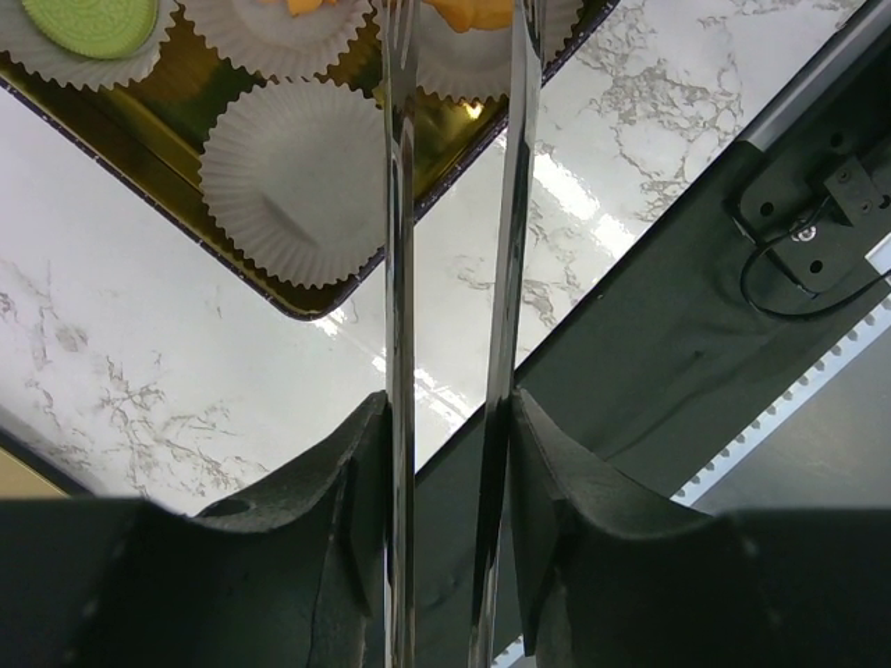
Quick check: is the hand left or right of the tray at pixel (146, 128) in the frame?
Right
Which way do you shift the gripper sideways to widen the gap between it and the green cookie at pixel (98, 28)?
Right
Would the gripper's fingertips pass the green cookie at pixel (98, 28) on a forward move of 5.3 centimeters?
No
